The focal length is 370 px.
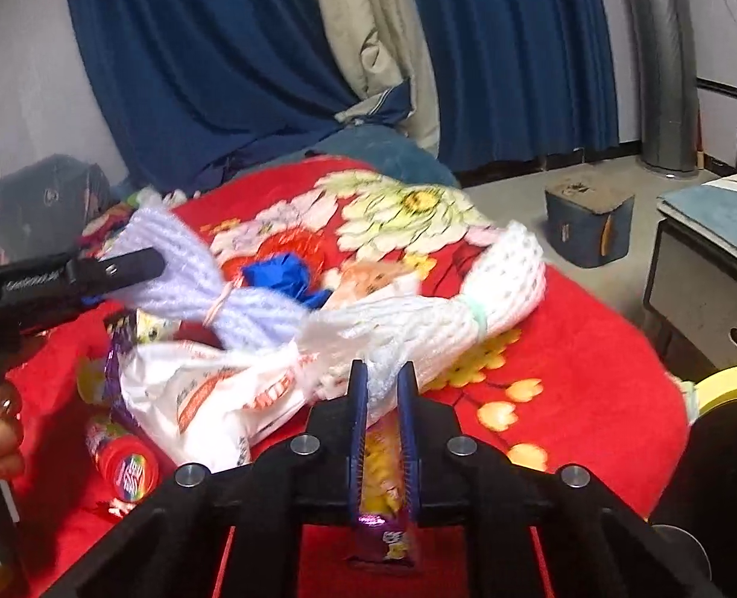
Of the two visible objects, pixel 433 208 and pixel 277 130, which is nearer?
pixel 433 208

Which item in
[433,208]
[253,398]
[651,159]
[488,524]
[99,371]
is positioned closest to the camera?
[488,524]

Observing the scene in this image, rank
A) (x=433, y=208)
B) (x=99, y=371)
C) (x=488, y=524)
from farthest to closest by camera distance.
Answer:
(x=433, y=208) → (x=99, y=371) → (x=488, y=524)

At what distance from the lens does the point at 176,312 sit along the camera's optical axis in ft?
0.672

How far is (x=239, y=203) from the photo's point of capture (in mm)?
549

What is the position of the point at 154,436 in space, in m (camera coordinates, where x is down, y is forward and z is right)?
(0.065, 0.142, -0.099)

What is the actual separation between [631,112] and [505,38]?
39.01 inches

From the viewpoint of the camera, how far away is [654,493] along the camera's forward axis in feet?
0.388

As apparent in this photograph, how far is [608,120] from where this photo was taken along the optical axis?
1623mm

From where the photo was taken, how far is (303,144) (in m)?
1.456

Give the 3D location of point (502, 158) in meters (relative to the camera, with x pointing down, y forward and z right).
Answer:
(-0.743, 1.775, 0.711)

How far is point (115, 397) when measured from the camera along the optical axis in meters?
0.197

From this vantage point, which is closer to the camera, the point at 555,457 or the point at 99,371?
the point at 555,457

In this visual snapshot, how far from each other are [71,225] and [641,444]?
1.875 m

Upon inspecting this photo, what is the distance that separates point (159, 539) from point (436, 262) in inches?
9.99

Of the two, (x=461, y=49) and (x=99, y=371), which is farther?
(x=461, y=49)

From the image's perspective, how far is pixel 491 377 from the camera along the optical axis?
18.5 centimetres

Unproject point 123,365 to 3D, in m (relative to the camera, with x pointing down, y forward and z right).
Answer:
(0.036, 0.160, -0.128)

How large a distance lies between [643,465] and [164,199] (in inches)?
59.67

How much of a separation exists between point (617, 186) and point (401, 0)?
1205 mm

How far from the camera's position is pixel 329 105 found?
151.5cm

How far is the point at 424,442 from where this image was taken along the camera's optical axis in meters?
0.084

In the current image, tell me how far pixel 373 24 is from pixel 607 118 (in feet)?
4.644
